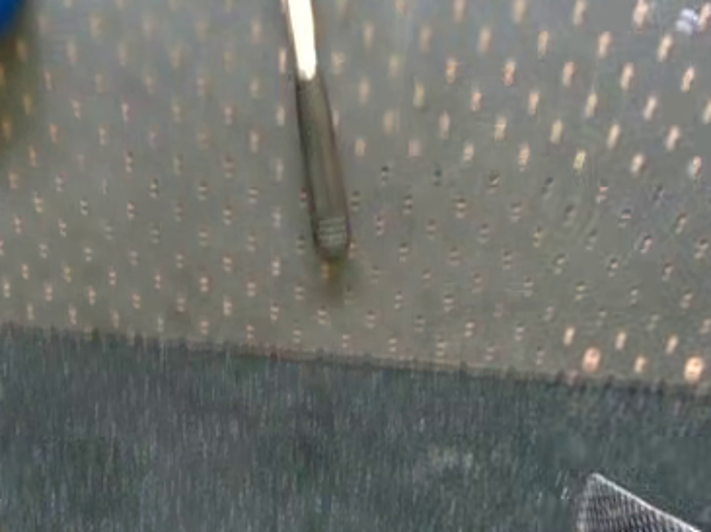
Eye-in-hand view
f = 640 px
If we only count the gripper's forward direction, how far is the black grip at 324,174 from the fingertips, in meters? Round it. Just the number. 0.23
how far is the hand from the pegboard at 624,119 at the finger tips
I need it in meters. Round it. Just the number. 0.26
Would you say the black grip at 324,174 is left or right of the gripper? right
